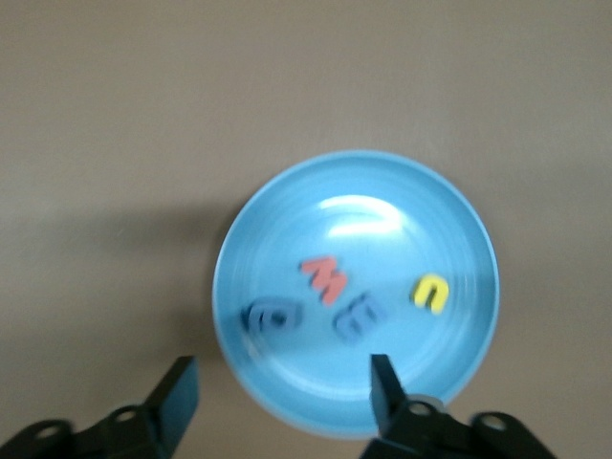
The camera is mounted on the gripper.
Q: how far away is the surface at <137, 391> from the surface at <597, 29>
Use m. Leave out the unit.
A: 0.430
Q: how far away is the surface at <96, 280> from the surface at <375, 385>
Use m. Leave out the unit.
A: 0.219
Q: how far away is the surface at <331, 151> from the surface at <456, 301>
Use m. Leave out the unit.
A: 0.142
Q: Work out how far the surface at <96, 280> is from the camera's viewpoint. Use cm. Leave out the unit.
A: 26.3
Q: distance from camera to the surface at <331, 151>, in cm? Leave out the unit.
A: 26.6
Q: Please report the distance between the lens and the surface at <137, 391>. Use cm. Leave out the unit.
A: 27.0
